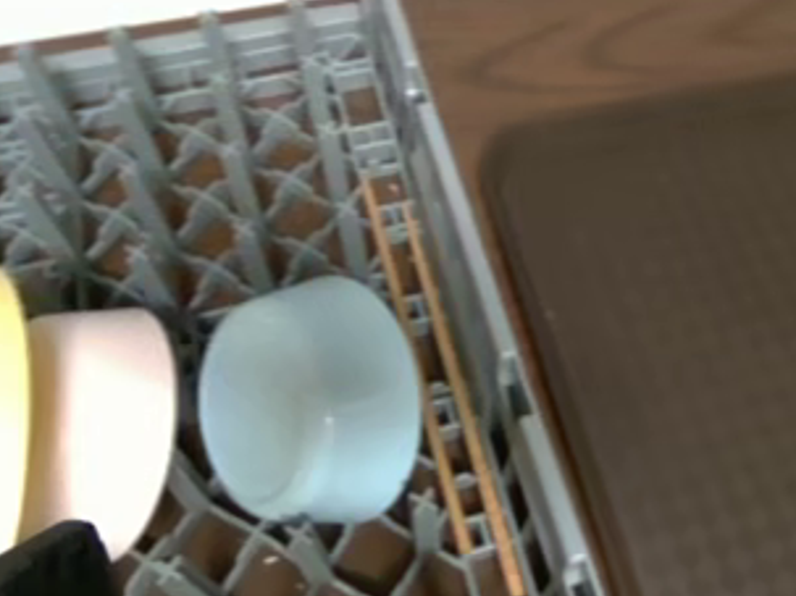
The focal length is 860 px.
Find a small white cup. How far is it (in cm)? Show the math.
Position in the image: (308, 366)
Endpoints: (311, 282), (311, 518)
Span in the image = 518 − 282 = 236 px
Real span ≈ 10.4 cm
Distance from the camera = focal length × real span ÷ span in the image = 860 × 10.4 ÷ 236 = 37.9 cm
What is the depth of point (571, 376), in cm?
49.2
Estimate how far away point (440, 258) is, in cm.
48.7
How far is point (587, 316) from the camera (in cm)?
51.3
